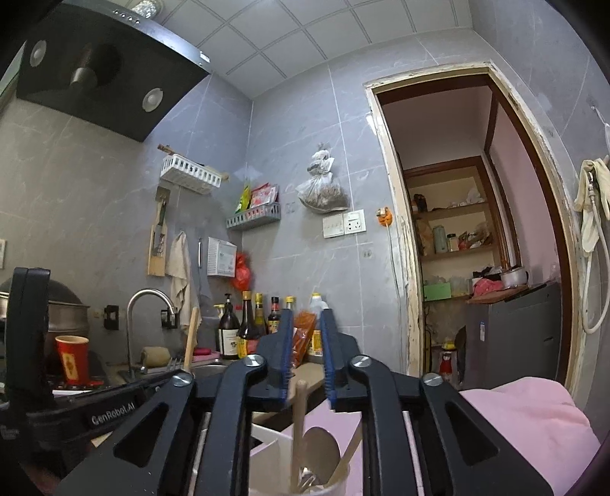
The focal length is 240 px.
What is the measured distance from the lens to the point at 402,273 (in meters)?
0.76

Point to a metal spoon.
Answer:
[320, 453]

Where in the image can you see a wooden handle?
(299, 419)

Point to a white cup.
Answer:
[300,484]

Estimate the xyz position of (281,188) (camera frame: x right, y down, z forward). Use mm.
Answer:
(-103, -318, 1093)

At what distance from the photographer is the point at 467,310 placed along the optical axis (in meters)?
1.17

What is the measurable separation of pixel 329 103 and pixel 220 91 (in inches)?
27.05

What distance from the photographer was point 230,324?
0.86m

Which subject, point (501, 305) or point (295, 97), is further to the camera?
point (295, 97)

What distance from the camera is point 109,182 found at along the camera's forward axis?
59.2 centimetres

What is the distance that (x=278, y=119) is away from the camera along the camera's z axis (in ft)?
3.93

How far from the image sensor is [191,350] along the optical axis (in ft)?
0.71

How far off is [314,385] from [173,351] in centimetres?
55.6

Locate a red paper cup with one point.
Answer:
(73, 358)

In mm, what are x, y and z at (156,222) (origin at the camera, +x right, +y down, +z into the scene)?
(-552, -121, 757)

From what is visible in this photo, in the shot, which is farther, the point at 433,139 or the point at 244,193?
the point at 433,139

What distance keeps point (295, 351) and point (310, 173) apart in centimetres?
68.5

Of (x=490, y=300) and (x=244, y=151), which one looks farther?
(x=244, y=151)

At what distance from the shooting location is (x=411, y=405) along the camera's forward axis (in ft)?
0.21

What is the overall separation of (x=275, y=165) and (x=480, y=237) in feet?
5.94

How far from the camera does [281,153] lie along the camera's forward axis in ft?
3.71
